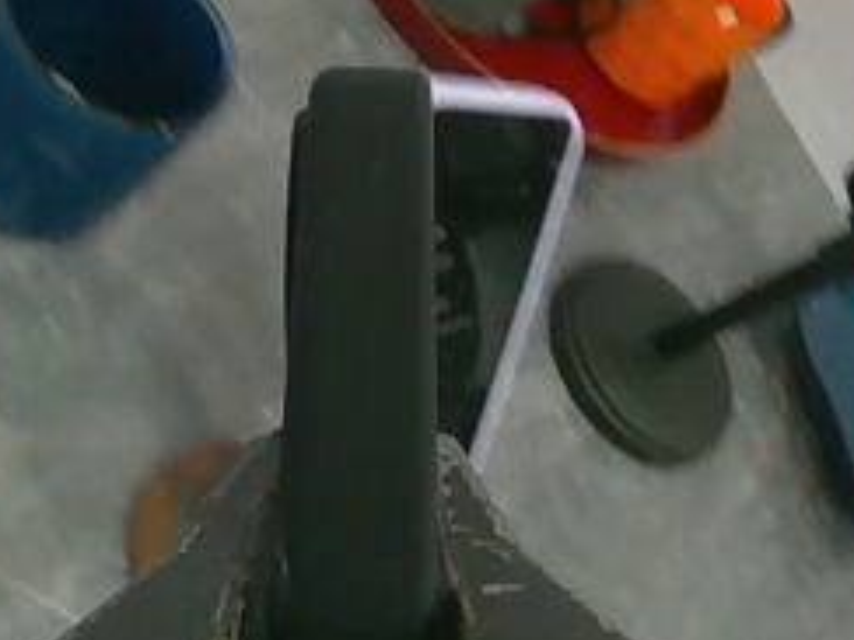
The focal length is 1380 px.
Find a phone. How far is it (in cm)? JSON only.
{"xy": [505, 141], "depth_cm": 39.7}
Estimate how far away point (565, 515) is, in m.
0.605
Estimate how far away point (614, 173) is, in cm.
76.3
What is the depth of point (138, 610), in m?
0.094
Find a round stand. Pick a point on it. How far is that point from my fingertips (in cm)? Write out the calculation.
Where the fingertips would meet: pixel (351, 448), depth ≈ 14.9 cm
Round stand: pixel (663, 410), depth ≈ 65.9 cm
Ahead = object depth − fingertip depth = 65.9 − 14.9 = 51.0 cm
Right of the fingertips ≈ 14.4 cm
Down from the fingertips ≈ 4.6 cm
Distance = √(ahead² + right² + down²) = √(51.0² + 14.4² + 4.6²) = 53.2 cm
